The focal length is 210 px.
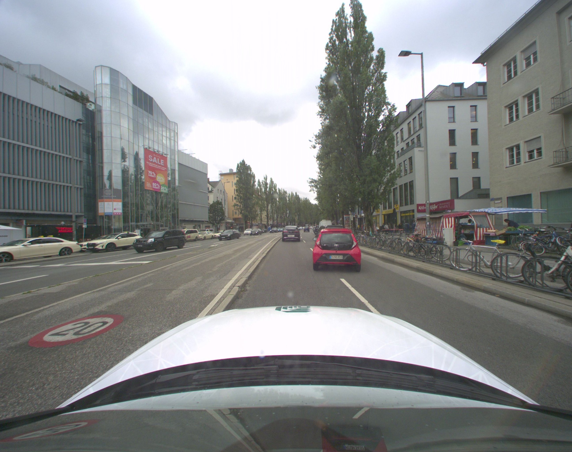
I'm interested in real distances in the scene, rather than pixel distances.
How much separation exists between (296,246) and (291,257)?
542 centimetres

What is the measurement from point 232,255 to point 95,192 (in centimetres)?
3652

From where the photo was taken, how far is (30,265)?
11.1 metres

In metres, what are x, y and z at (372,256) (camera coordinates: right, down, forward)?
(4.18, 1.56, 10.78)

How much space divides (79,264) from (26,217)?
26775mm

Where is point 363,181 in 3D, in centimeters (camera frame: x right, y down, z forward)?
(892, -513, 2593)

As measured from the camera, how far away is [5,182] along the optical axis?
80.9 ft

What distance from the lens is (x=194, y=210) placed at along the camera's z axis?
55.9 metres

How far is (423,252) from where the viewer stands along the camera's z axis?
8906mm

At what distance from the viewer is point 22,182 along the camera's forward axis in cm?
2554

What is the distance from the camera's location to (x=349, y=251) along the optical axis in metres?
6.91

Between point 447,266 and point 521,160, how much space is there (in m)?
20.0

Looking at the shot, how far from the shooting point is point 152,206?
121ft

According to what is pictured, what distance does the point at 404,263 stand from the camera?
833 cm

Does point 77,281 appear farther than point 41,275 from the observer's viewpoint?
No

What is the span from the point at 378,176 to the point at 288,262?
63.9ft

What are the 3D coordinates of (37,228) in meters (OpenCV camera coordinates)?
(-29.00, 0.41, 24.56)

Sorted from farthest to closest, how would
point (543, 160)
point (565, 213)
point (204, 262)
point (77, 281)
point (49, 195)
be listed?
1. point (49, 195)
2. point (565, 213)
3. point (543, 160)
4. point (204, 262)
5. point (77, 281)

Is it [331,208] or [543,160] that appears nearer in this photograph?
[543,160]

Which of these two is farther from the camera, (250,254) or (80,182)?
(80,182)

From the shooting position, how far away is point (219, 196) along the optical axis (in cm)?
7877

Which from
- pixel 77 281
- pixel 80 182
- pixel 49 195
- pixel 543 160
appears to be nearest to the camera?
pixel 77 281

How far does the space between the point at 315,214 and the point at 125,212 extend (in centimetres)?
5599
